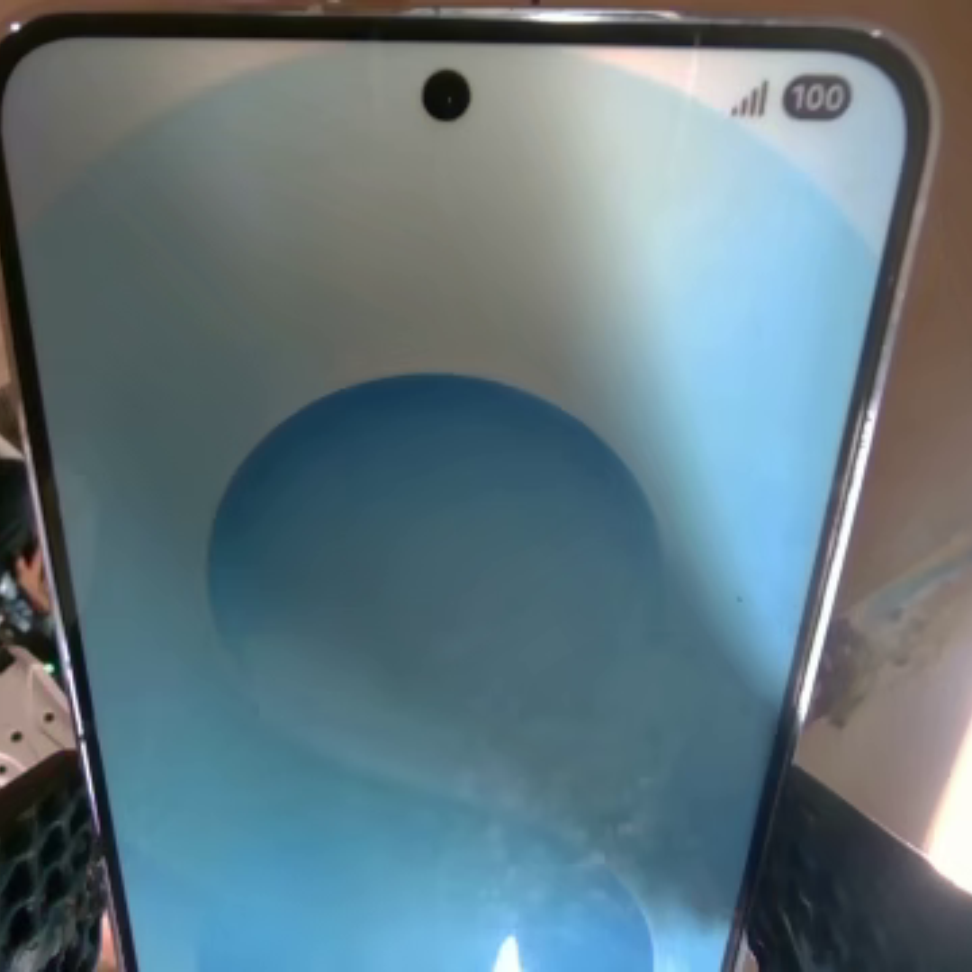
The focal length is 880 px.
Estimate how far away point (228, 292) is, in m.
0.07
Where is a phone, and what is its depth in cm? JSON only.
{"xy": [452, 268], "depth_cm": 6.8}
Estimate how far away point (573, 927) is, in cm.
9.3
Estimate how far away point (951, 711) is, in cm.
245.6
